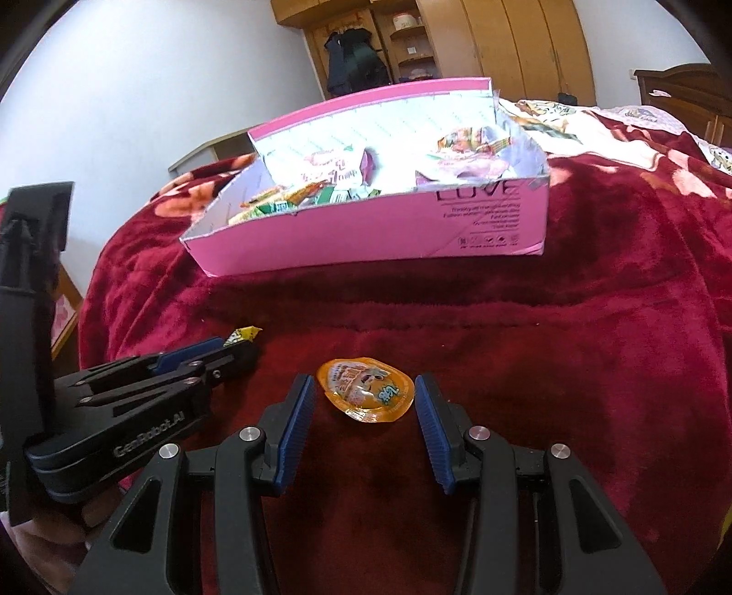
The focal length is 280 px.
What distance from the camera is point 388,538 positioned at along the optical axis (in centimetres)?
7.7

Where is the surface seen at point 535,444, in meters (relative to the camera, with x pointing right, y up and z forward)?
(0.065, -0.053, 0.085)

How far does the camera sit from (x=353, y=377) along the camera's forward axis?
0.402 ft

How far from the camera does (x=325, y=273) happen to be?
187 millimetres

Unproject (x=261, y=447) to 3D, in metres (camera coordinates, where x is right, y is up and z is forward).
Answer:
(-0.031, -0.041, 0.072)

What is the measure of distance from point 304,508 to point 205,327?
168mm

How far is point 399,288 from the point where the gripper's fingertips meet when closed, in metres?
0.066

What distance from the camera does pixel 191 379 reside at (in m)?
0.099

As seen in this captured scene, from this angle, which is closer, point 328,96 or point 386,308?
point 386,308

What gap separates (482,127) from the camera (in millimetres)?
173

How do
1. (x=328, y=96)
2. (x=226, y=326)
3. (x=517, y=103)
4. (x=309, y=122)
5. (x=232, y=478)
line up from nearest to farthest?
(x=232, y=478)
(x=226, y=326)
(x=309, y=122)
(x=517, y=103)
(x=328, y=96)

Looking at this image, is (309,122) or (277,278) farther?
(309,122)

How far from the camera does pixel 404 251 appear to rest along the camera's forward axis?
166mm

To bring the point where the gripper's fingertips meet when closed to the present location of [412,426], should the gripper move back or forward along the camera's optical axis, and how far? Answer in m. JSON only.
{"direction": "back", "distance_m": 0.020}

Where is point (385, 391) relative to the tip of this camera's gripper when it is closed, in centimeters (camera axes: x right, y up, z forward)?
(0.7, 0.1, -1.3)

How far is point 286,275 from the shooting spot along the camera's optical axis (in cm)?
19.7

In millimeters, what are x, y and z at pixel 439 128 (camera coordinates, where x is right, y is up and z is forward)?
(73, 179, 234)

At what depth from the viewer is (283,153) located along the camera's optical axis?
0.287 m

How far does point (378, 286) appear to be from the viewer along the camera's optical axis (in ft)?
0.571

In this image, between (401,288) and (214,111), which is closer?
(401,288)

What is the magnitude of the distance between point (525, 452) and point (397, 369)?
0.229 feet

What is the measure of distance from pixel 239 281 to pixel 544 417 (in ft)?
0.728

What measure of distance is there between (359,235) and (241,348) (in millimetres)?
97

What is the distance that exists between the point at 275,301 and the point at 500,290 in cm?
14.9

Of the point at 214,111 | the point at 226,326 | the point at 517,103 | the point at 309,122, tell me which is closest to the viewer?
the point at 226,326

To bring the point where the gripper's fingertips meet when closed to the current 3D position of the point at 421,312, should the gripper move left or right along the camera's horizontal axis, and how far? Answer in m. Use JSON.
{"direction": "right", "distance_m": 0.030}

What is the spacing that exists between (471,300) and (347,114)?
9.01 inches
